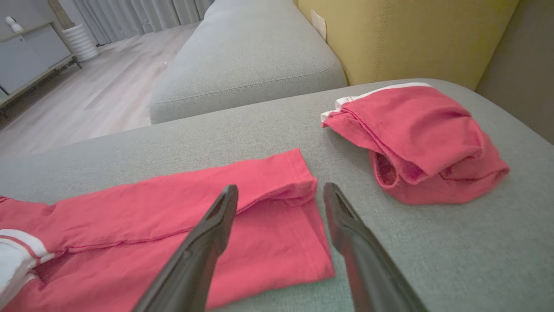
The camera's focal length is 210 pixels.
Operator: Quick check: width of the garment @ (x=437, y=163)? Tell me briefly.
Robot: Side to side, the width of the garment @ (x=437, y=163) is about 15.1 cm.
